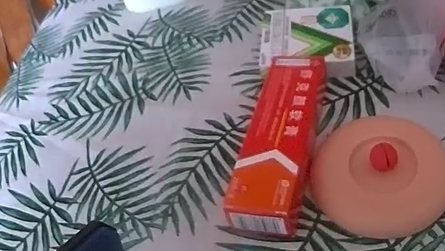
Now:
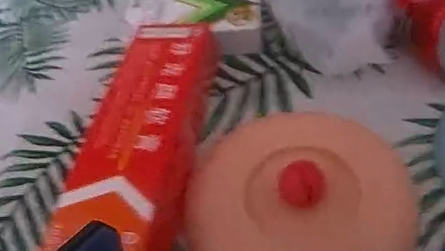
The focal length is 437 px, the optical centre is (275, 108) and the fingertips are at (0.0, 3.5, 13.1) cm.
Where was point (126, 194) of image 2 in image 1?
[281, 160]
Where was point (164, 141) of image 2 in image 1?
[300, 130]
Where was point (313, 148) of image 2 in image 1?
[390, 137]
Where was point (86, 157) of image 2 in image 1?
[251, 139]
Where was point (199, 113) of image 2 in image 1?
[316, 115]
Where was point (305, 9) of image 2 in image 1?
[385, 50]
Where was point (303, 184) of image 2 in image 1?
[384, 158]
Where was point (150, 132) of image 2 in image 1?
[291, 124]
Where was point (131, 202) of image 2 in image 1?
[284, 164]
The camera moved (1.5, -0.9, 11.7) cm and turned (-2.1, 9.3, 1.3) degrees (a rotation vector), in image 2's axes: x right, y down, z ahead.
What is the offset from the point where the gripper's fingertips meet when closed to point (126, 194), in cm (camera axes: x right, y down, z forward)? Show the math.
Same point in image 1: (281, 160)
Lens distortion: too large to triangulate
Estimated depth ≈ 15.2 cm
Right of the camera ≈ -5.5 cm
Down from the camera ≈ 3.2 cm
Offset = (right, down, depth) - fingertips = (-5.5, 3.2, 15.2) - (0.0, 3.5, 13.1) = (-5.5, -0.3, 2.1) cm
Between the fingers? no
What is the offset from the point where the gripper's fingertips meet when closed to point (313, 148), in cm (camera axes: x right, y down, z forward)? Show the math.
Same point in image 1: (390, 137)
Lens distortion: small
With the camera's turn undone = (390, 137) rotated by (2.1, -9.3, -1.3) degrees = (317, 119)
Disparity in y = 119 - 148 = -29 px
Pixels from centre = 119 - 108 = 11 px
Depth = (focal length * move down - pixels from centre * move ahead) / disparity = (437 * (-0.9) - 11 * 11.7) / (-29) = (-393.3 - 128.7) / (-29) = -522 / (-29) = 18.0 cm
Right of the camera = (x - centre x) * depth / focal length = (313 - 275) * 18.0 / 437 = 1.6 cm
Down from the camera = (y - centre y) * depth / focal length = (148 - 108) * 18.0 / 437 = 1.6 cm
Offset = (right, down, depth) - fingertips = (1.6, 1.6, 18.0) - (0.0, 3.5, 13.1) = (1.6, -1.9, 4.9) cm
Between the fingers? no
